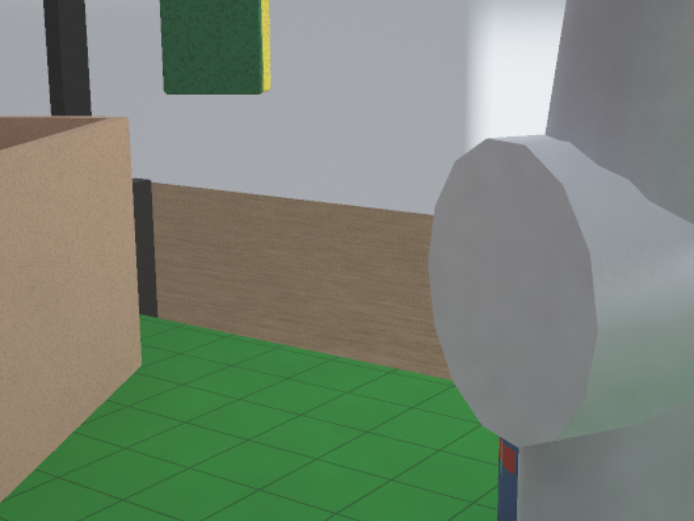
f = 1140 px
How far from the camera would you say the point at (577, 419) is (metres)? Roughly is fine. 0.32 m from the camera.
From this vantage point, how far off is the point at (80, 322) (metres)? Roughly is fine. 0.67 m.
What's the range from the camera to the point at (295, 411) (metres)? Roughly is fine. It's about 0.69 m away.
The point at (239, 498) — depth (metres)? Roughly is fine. I'd say 0.57 m.
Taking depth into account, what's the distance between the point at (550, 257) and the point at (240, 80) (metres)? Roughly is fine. It's about 0.51 m.
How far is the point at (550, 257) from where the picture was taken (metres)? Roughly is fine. Looks like 0.32 m.
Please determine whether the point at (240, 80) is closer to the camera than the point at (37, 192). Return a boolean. False
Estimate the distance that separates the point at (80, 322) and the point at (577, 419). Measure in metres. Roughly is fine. The distance is about 0.41 m.
